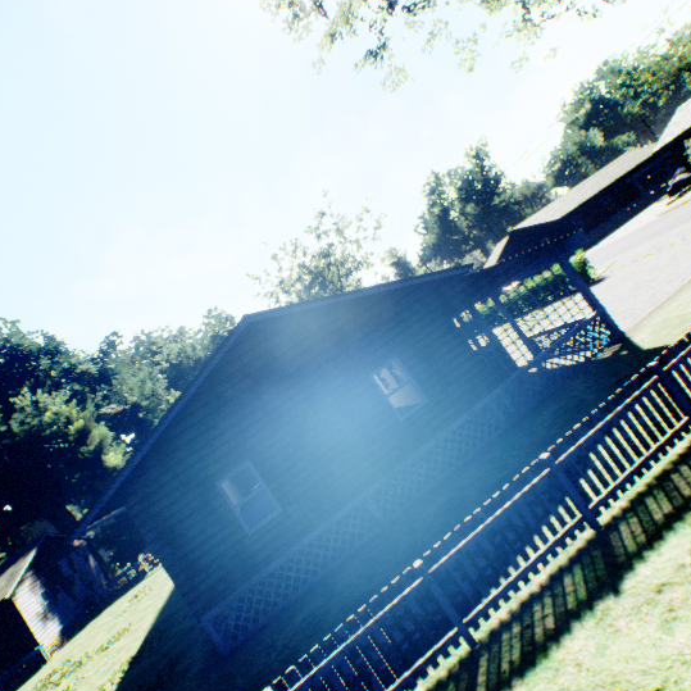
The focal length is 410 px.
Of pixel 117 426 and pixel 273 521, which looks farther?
pixel 117 426

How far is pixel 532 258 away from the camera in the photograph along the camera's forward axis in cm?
1286

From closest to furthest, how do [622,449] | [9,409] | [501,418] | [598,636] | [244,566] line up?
[598,636] → [622,449] → [244,566] → [501,418] → [9,409]

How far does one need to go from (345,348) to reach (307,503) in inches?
170

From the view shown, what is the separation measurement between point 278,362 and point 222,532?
461 cm

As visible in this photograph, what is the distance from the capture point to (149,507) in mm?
9888

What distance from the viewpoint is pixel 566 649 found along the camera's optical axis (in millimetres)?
4765

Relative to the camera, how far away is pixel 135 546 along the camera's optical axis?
31.8 metres

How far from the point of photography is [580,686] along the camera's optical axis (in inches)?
169

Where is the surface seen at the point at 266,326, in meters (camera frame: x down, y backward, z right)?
(-0.52, -11.36, -2.26)

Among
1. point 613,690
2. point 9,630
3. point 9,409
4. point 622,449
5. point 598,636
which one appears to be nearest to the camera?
point 613,690

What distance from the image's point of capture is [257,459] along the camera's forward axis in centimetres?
1062

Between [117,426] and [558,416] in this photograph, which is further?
[117,426]

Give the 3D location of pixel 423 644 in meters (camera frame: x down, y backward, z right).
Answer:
(4.05, -5.52, 1.04)

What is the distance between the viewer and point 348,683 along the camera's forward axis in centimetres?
625

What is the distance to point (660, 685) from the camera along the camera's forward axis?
3903 millimetres

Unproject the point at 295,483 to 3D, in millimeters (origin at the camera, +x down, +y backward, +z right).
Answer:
(3684, -10694, -1355)

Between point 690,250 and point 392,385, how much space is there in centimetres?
1347

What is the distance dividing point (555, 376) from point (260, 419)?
9.61 m

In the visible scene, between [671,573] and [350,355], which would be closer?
[671,573]

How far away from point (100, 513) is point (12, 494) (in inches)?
1343

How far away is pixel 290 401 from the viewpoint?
11.1 meters

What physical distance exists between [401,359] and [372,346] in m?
0.93
